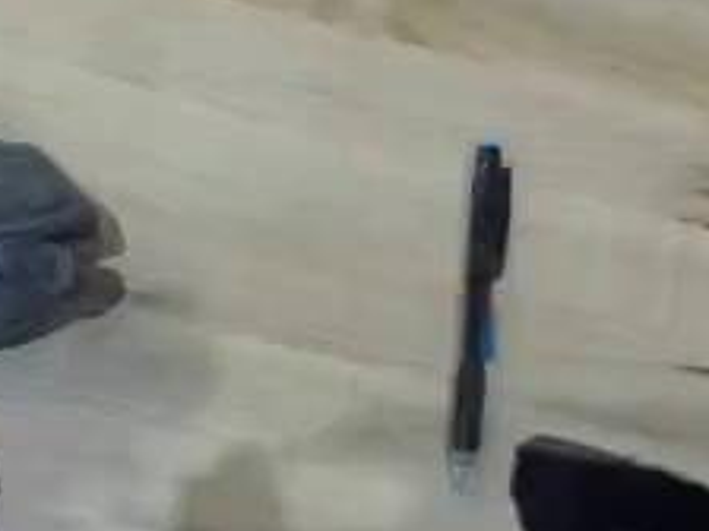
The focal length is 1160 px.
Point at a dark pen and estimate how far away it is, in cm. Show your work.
Pixel: (495, 175)
Endpoints: (464, 491), (497, 145)
Span in the image = sqrt((497 - 464)**2 + (491 - 145)**2) = 348 px
True span ~ 14.4 cm
Distance from the camera = focal length * true span / span in the image = 1160 * 14.4 / 348 = 48.0 cm
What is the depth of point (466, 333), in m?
0.48
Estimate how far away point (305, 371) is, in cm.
48.3
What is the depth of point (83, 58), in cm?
48.8
